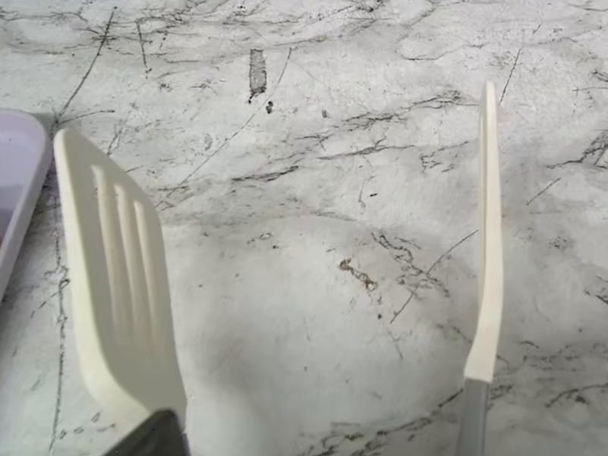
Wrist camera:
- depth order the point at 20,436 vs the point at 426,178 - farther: the point at 426,178
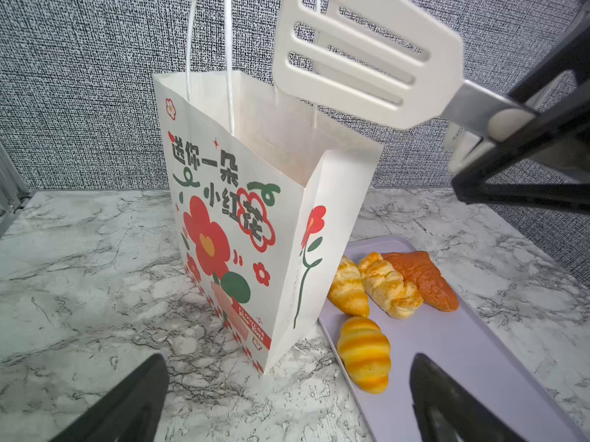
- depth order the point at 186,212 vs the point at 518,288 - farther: the point at 518,288
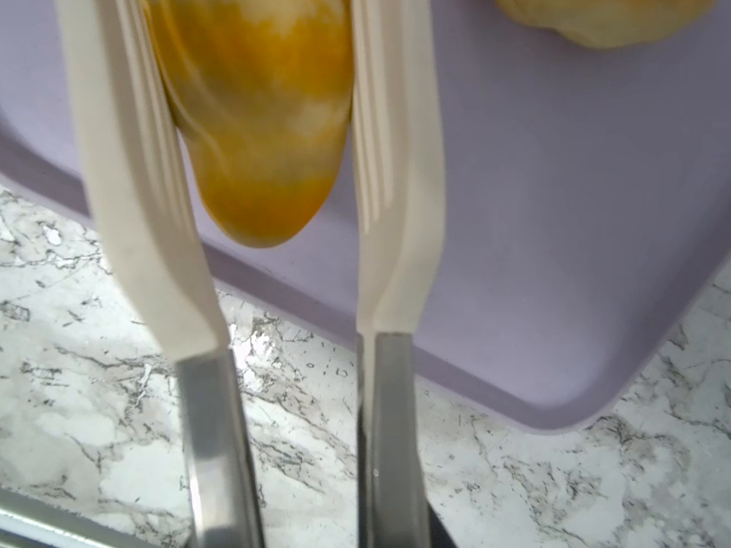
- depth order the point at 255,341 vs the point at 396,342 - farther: the point at 255,341
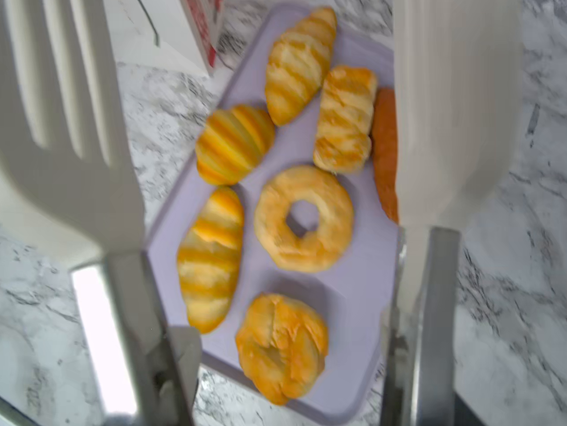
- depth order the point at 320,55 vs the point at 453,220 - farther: the point at 320,55
